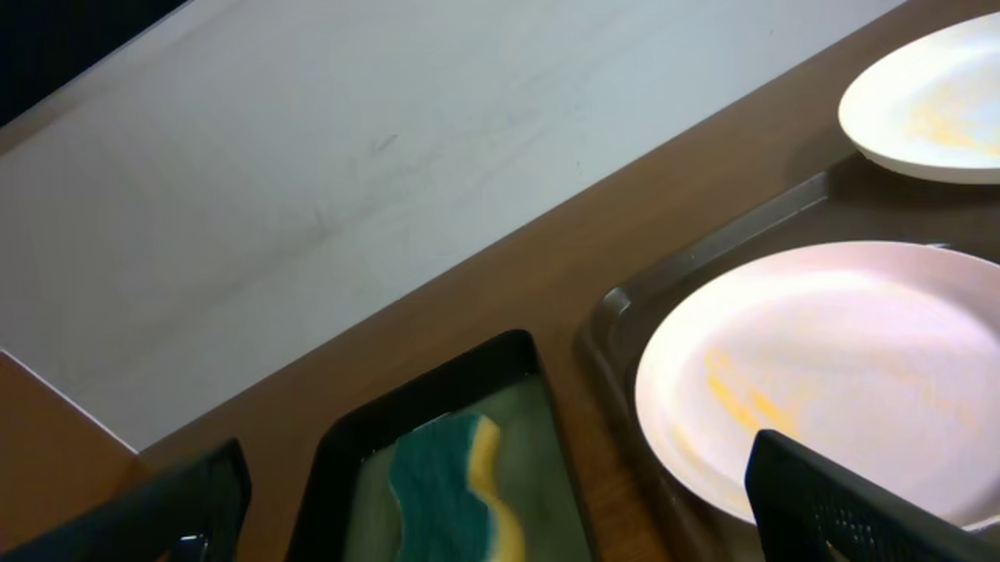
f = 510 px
Viewed in portrait after an anticlockwise quarter-turn, does the plate at (x=832, y=348) lie toward the top or bottom? top
If the plate at (x=832, y=348) were nudged away from the picture's centre line, which way would it travel, right or left? right
